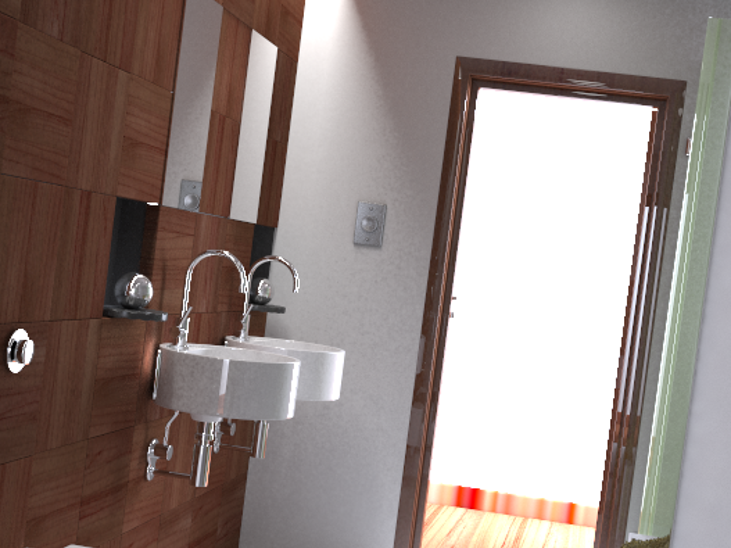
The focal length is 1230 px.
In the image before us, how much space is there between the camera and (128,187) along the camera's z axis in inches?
89.0

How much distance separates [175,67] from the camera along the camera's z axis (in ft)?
7.37

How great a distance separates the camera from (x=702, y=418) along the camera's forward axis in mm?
2078

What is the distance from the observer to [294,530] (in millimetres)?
2191

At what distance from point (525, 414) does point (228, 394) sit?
1.75 feet

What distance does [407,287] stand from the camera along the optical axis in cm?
216

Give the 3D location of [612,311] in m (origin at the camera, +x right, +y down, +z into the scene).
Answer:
(0.42, 0.06, 2.09)

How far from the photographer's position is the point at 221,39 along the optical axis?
223cm

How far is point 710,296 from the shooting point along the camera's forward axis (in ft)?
6.82

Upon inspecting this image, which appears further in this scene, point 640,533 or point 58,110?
point 58,110

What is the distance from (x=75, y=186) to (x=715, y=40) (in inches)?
45.7

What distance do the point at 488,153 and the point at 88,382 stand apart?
0.84 metres

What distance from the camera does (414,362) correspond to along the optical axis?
2.15 meters

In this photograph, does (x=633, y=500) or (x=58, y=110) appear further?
(x=58, y=110)

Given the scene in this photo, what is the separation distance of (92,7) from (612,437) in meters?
1.20

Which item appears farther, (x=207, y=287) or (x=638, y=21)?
(x=207, y=287)

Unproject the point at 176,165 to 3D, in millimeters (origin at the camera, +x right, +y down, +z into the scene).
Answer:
(-336, -193, 2244)

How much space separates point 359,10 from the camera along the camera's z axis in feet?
7.16

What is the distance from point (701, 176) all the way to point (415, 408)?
63 cm

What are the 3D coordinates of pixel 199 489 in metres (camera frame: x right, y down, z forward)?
(-0.30, 0.39, 2.23)

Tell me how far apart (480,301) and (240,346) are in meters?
0.44
